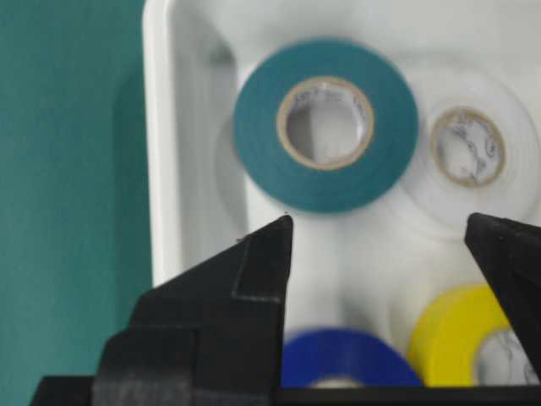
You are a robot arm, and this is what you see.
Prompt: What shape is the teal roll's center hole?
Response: Round

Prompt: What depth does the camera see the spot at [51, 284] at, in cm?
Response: 21.0 centimetres

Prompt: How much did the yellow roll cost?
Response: Can't tell from the photo

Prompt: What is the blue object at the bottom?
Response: A roll of tape

